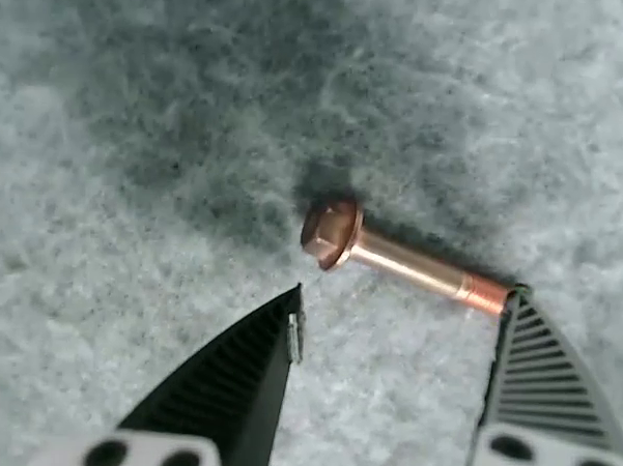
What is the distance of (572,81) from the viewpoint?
0.405 feet

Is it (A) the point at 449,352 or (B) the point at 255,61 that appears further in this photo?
(A) the point at 449,352

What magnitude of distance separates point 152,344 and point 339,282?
58mm

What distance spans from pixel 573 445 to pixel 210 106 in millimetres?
104

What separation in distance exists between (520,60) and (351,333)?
89 millimetres

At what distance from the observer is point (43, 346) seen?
0.136 meters

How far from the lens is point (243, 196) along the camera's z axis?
0.126m

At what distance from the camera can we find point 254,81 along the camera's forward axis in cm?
11.7

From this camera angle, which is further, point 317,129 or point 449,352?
point 449,352

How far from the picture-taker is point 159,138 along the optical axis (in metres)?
0.120

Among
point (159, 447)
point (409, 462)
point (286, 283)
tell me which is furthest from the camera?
point (409, 462)

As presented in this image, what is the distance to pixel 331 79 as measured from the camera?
11.8cm

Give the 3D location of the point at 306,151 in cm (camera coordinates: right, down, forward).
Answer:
(-0.1, -2.2, 12.4)

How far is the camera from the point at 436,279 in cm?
13.5

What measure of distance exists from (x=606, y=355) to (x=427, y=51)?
4.55 inches

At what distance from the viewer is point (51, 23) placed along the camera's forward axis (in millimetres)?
109

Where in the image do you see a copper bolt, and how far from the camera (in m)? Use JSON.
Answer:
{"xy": [398, 259], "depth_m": 0.131}

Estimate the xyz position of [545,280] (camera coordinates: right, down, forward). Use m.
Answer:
(0.072, 0.014, 0.142)
